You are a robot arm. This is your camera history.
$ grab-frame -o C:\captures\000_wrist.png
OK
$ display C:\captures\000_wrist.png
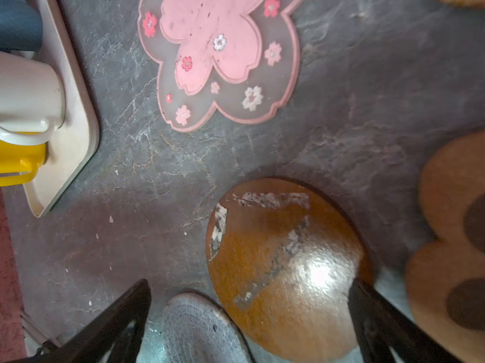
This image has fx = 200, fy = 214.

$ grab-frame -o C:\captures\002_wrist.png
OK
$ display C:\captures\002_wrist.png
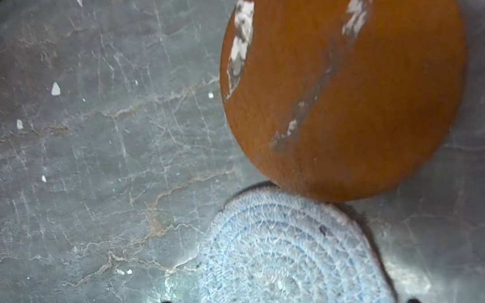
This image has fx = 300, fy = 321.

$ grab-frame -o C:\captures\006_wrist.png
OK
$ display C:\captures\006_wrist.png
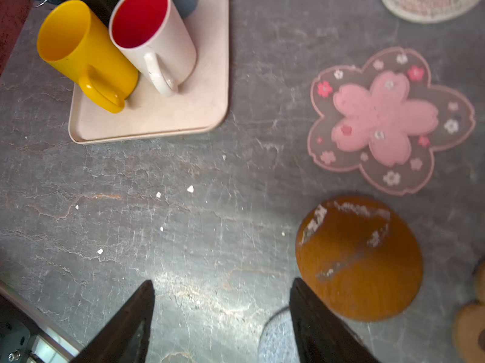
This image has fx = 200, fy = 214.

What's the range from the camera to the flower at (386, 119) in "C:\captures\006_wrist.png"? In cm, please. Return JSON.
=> {"estimate_cm": 24.0}
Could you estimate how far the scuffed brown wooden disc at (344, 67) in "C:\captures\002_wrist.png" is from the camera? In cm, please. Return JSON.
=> {"estimate_cm": 12.5}
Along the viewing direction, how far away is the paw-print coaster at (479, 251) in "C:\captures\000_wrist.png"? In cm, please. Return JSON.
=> {"estimate_cm": 8.1}
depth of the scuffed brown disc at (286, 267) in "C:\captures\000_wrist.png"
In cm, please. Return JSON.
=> {"estimate_cm": 12.2}
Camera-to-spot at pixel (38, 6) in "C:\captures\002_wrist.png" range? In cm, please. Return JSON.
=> {"estimate_cm": 22.9}
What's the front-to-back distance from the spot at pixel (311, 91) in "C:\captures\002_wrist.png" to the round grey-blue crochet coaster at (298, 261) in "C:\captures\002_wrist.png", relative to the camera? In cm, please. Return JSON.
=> {"estimate_cm": 2.1}
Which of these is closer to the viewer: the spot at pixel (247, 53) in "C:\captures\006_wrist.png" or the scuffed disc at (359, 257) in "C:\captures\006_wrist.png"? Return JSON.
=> {"estimate": "scuffed disc at (359, 257) in \"C:\\captures\\006_wrist.png\""}
